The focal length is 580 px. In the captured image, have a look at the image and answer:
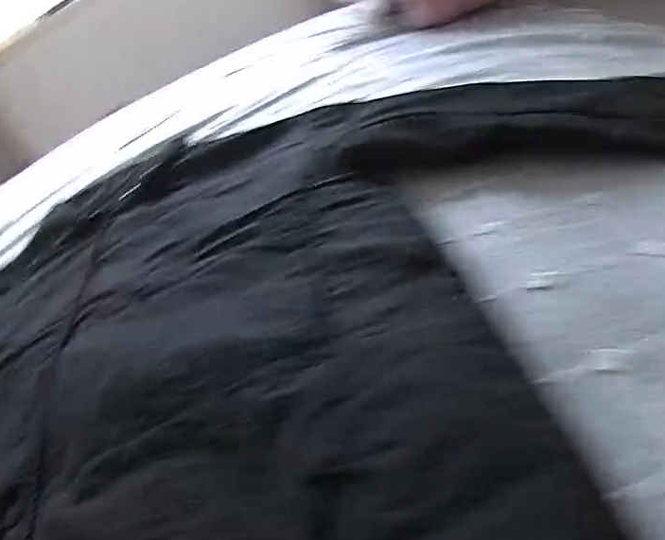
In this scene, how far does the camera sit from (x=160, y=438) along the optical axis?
0.285 metres

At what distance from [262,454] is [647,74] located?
51.3 centimetres

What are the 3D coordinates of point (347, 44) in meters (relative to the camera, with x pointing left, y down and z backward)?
(-0.015, -0.418, -1.020)

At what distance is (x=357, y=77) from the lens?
795 mm

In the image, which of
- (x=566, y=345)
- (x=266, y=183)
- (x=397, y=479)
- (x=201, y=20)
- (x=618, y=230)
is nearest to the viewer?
(x=397, y=479)

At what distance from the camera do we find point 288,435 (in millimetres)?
252

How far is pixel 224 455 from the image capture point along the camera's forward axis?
10.16 inches

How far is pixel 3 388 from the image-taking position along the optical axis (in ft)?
1.418

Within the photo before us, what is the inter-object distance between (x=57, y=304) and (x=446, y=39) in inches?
25.15

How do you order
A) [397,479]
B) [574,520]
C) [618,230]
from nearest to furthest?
[574,520] → [397,479] → [618,230]

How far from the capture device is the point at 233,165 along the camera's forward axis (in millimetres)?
602

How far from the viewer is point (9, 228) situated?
1008 millimetres

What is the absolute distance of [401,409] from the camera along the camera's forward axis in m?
0.239

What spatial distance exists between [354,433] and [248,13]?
253.5cm

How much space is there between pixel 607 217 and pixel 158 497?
0.298 metres

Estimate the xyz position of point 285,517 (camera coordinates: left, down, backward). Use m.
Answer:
(0.021, 0.098, -0.220)

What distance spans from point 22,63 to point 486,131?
101.10 inches

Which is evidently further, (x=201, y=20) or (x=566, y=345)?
(x=201, y=20)

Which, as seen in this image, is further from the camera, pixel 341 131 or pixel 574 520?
pixel 341 131

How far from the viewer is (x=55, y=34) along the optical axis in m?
2.276

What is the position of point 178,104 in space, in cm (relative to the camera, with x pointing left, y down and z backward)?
(33.0, -36.1, -118.1)

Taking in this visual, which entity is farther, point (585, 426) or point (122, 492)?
point (122, 492)

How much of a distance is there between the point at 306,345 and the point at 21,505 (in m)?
0.204
